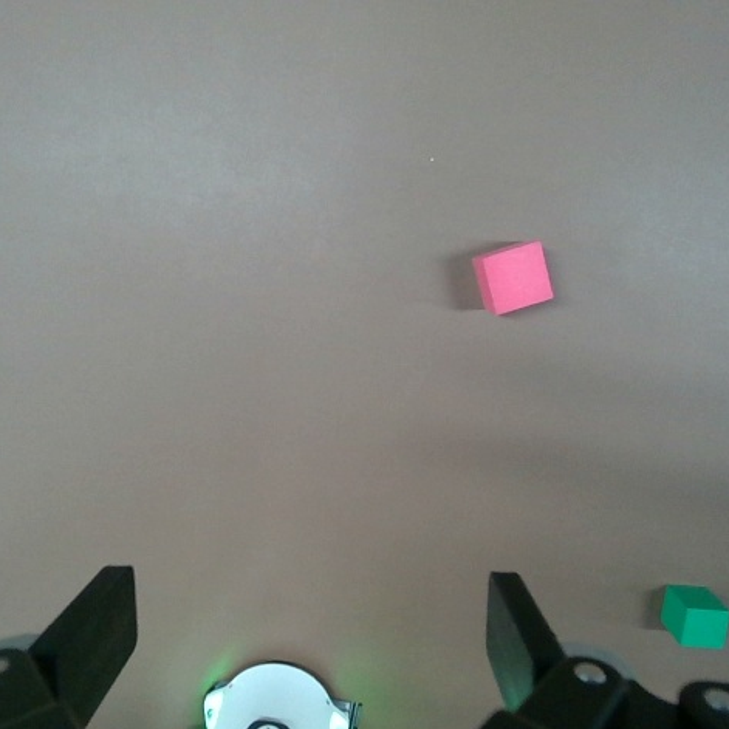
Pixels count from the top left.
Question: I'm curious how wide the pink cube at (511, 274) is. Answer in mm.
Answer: 67

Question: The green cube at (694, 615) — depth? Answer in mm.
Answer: 680

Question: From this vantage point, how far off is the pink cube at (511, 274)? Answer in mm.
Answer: 603

